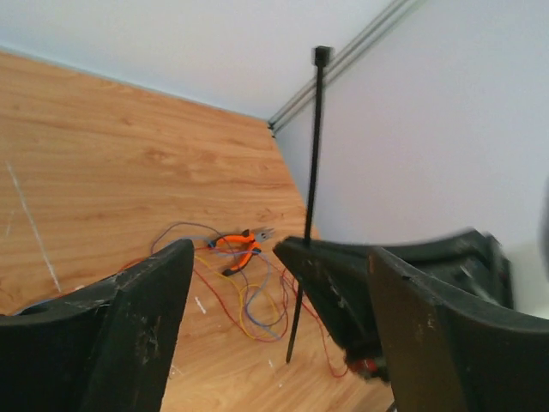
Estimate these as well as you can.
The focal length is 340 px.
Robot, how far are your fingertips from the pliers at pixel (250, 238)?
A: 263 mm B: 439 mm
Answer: B
